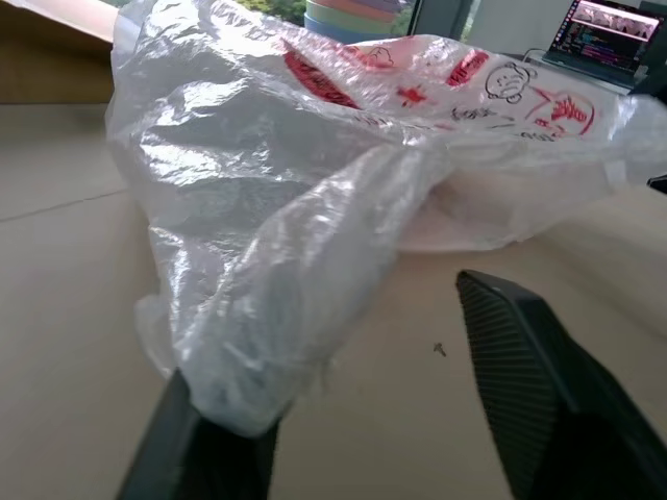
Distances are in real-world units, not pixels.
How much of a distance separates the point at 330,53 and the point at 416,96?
0.062 meters

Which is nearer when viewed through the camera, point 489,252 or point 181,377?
point 181,377

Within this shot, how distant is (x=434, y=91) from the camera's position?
0.274 m

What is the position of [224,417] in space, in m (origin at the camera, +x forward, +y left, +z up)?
(0.062, 0.016, -0.025)

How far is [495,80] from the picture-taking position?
26.6 cm

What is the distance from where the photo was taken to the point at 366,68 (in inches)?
10.54

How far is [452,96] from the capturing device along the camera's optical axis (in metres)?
0.271

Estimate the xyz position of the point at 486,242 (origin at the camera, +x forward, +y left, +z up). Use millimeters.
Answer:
(251, -94, 7)

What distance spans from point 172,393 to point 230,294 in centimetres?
1.8

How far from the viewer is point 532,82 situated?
0.261m

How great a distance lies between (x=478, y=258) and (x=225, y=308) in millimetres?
208

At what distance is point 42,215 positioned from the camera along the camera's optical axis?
190mm

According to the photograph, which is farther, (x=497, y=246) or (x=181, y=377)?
(x=497, y=246)

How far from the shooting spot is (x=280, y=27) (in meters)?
0.246

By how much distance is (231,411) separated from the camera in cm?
6.2

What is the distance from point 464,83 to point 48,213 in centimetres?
25.5

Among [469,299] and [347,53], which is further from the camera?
[347,53]
